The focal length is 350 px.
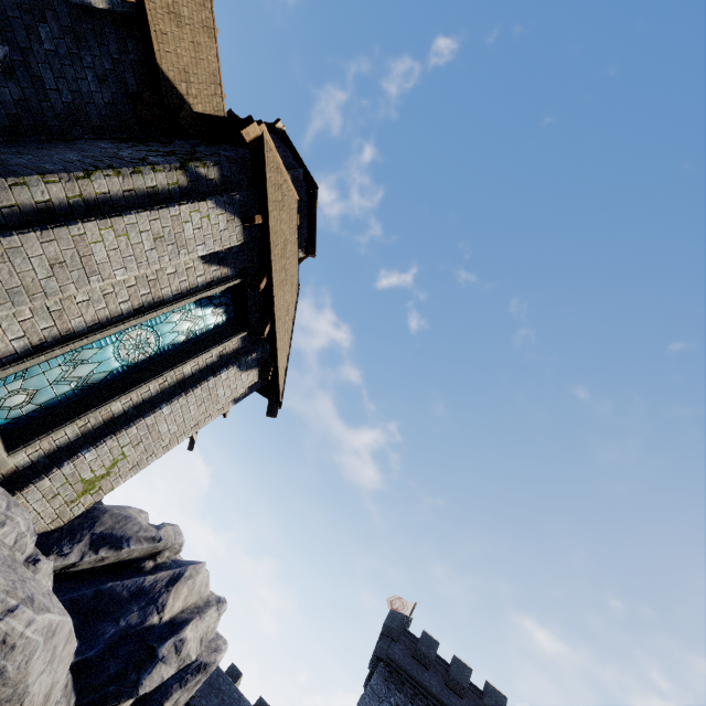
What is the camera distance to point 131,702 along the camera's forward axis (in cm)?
712

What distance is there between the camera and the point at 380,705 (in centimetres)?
2412

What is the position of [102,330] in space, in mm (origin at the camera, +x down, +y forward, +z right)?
(-378, 5902, -4196)

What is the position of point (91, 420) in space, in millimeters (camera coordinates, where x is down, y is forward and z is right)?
(1240, 6453, -4789)

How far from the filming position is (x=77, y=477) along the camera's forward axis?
6.45 m

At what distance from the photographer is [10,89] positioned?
608cm

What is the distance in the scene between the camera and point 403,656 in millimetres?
25938

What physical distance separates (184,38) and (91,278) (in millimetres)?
6827

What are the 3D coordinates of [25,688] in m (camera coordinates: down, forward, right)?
(3.74, 3.93, -3.64)

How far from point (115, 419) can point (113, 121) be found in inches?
244

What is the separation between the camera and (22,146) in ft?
19.5

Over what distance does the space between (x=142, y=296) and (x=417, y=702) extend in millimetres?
32053

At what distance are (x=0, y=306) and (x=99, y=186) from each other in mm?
2097

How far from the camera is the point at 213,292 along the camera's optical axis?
7.67 metres

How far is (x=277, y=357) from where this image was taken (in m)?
9.46

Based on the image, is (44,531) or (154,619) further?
(154,619)

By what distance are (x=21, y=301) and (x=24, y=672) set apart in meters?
4.39

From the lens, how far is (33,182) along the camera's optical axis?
456cm

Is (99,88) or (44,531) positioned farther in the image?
(99,88)

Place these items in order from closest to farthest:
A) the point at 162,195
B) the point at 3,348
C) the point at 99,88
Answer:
the point at 3,348
the point at 162,195
the point at 99,88

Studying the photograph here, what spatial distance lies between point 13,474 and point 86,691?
394 centimetres

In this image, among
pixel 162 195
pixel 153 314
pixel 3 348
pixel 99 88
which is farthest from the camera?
pixel 99 88

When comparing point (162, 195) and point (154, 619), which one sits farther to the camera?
point (154, 619)
